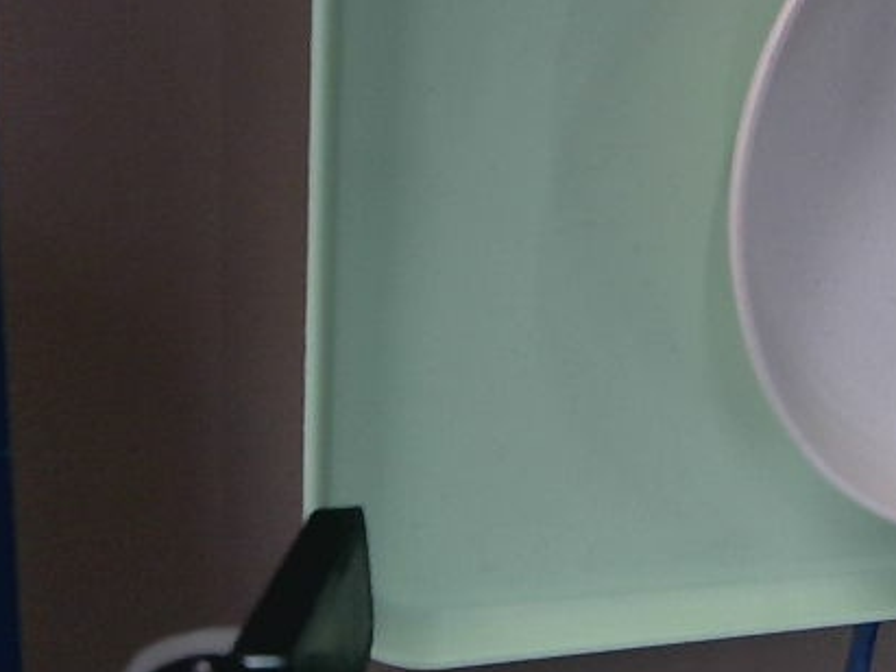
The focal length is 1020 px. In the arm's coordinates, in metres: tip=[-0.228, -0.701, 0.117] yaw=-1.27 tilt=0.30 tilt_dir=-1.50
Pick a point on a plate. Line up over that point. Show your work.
Plate: at (853, 149)
Going straight down, the gripper lands at: (535, 341)
Gap right in the image ≈ 0.085 m
Gap up in the image ≈ 0.043 m
Image right, in the arm's axes = (cos(yaw), sin(yaw)) = (cos(-1.27), sin(-1.27)) = (0.296, -0.955)
Image up, in the arm's axes = (-sin(yaw), cos(yaw)) = (0.955, 0.296)
Move = gap right · image right + gap up · image up = 0.085 · (0.296, -0.955) + 0.043 · (0.955, 0.296) = (0.066, -0.068) m
New position = tip + move = (-0.228, -0.701) + (0.066, -0.068) = (-0.162, -0.769) m
Distance to move = √(0.066² + (-0.068)²) = 0.095 m
Already lined up (within 0.02 m)? 0.095 ≥ 0.02, so no
